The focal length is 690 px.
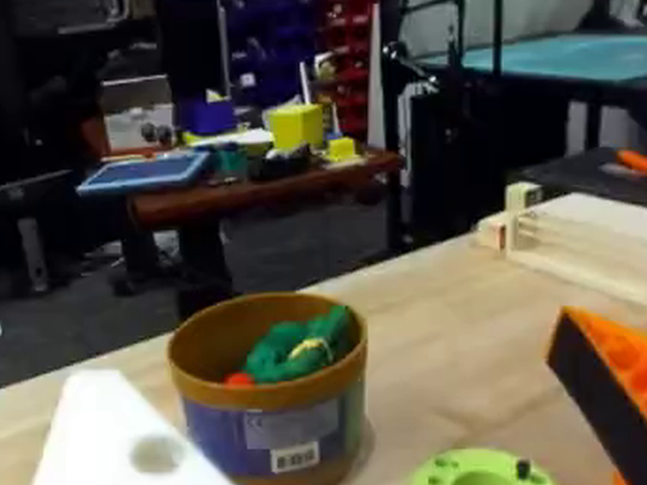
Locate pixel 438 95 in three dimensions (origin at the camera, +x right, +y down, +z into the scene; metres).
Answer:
(0.381, -0.494, 2.408)

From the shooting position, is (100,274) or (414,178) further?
(100,274)

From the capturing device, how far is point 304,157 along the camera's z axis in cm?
166.9

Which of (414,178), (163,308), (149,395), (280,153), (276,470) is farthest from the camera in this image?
(163,308)

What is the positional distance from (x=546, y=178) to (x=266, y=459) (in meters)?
0.607

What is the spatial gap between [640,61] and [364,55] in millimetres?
2404

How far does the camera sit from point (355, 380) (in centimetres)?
44.2

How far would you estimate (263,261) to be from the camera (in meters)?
3.268

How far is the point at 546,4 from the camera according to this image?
9.244ft

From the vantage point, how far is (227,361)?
0.526 m

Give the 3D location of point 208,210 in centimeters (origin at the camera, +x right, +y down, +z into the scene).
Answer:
(-26.7, -7.4, 157.6)

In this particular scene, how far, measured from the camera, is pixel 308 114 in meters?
1.765

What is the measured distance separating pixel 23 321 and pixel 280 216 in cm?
156.5

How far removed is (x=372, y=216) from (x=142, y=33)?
1611mm

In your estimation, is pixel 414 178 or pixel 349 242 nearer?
pixel 414 178

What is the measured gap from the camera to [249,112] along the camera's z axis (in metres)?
2.453

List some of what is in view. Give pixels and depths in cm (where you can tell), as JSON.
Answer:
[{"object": "pale wooden block", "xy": [613, 238], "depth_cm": 72.5}, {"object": "bucket", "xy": [274, 438], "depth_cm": 42.0}, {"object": "bare white holder", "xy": [114, 476]}]

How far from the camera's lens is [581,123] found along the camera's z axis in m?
2.796
